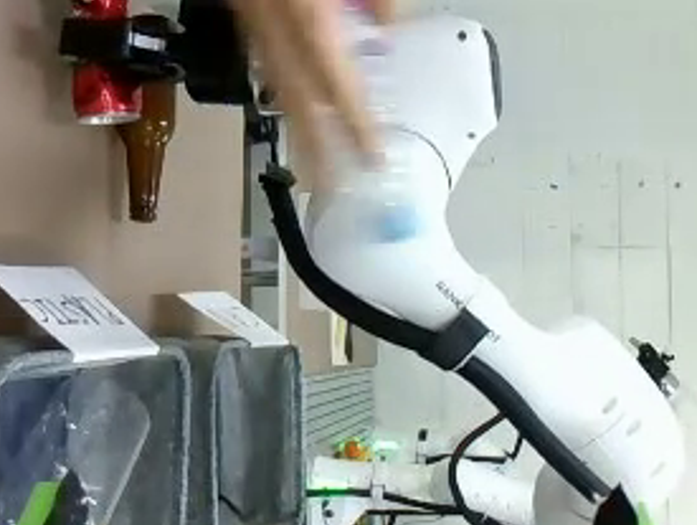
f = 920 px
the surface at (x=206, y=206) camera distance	3 feet
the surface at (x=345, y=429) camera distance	8 feet
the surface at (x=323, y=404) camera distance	7 feet
